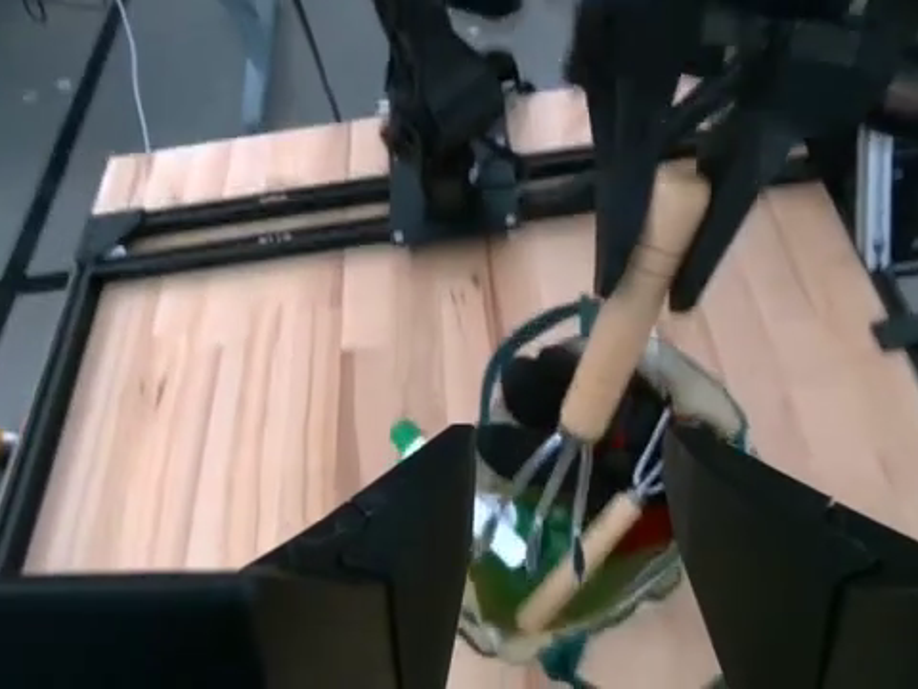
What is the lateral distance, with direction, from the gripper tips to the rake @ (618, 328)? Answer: Right 2.0 cm.
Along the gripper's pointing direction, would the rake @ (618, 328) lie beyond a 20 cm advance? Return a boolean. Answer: False
